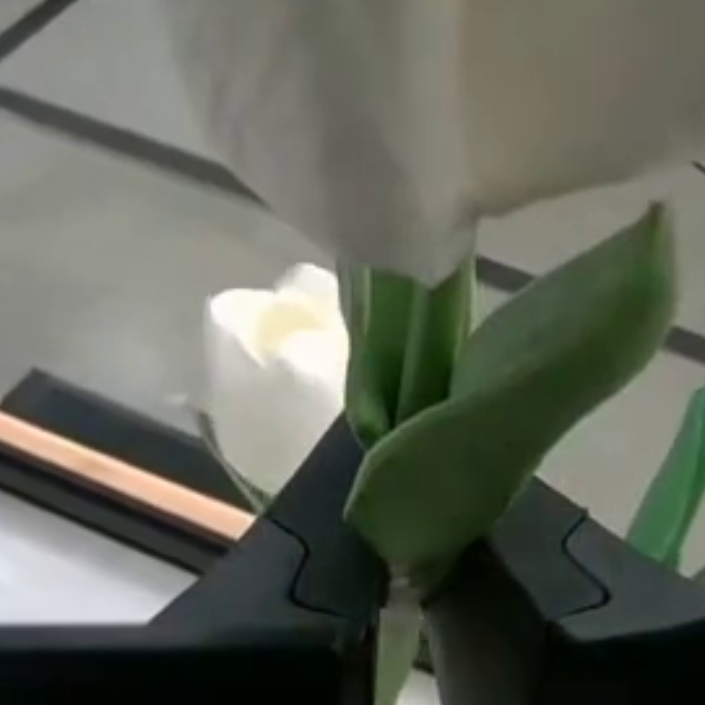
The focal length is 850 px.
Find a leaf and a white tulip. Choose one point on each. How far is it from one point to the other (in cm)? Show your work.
Leaf: at (563, 344), depth ≈ 7.7 cm
White tulip: at (482, 29), depth ≈ 7.0 cm
Gap across the image ≈ 2.8 cm
Depth gap = 7.7 - 7.0 = 0.7 cm
Distance = √(gap across the image² + depth gap²) = √(2.8² + 0.7²) = 2.9 cm
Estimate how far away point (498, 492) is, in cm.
7.7
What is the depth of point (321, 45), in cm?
7.0
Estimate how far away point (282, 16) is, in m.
0.070
